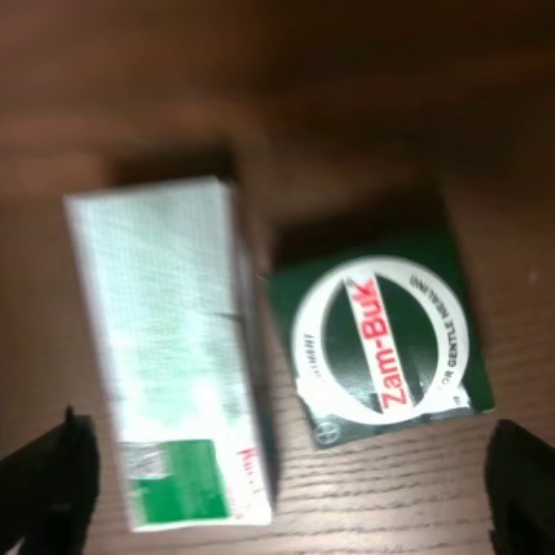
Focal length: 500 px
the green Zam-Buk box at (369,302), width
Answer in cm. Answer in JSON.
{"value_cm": 5.8}
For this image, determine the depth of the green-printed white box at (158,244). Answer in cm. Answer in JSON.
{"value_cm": 16.0}
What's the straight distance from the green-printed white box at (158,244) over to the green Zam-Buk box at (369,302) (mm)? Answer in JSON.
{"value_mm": 70}
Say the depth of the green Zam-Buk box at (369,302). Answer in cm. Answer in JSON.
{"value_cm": 16.0}
